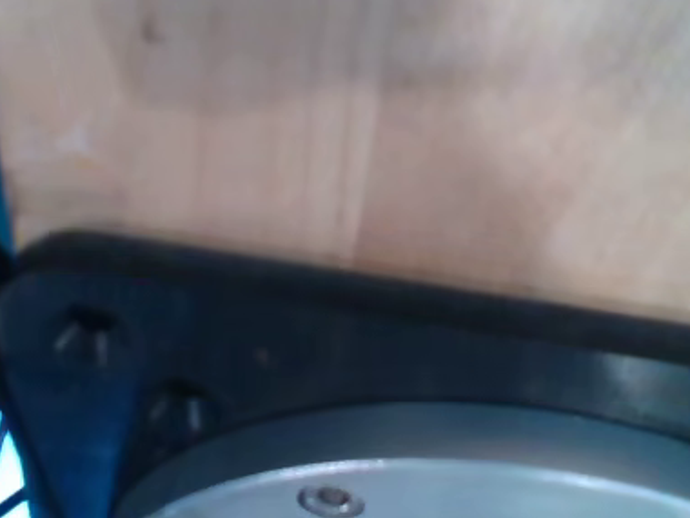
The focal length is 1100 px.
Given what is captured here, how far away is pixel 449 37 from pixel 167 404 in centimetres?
6.7

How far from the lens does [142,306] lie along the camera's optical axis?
13.5 centimetres

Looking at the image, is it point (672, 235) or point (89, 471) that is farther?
point (89, 471)

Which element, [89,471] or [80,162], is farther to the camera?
[89,471]

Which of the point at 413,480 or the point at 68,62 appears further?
the point at 413,480

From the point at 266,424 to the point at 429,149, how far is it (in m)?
0.04

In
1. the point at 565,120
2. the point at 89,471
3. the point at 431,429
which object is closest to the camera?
the point at 565,120

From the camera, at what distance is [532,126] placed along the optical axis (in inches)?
4.52

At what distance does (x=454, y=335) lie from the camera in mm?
132

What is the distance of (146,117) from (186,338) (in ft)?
0.10

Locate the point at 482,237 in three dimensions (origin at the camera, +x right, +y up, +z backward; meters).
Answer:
(0.016, 0.003, -0.128)

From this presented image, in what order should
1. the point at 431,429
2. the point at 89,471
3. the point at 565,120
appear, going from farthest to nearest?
the point at 89,471 → the point at 431,429 → the point at 565,120

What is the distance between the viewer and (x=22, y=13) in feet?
0.36

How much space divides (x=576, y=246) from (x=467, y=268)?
0.01 m

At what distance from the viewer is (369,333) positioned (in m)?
0.13

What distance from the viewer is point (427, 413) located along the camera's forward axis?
5.34 inches

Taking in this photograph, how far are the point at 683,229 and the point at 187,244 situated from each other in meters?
0.06

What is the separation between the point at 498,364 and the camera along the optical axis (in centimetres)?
13.4

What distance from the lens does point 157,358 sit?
142 millimetres

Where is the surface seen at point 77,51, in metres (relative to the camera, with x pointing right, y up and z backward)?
(-0.028, 0.022, -0.114)

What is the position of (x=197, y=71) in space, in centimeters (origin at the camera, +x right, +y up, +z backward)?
(-1.5, 2.0, -11.4)

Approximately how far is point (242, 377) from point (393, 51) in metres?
0.05

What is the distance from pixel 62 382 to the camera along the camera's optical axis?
14.8cm
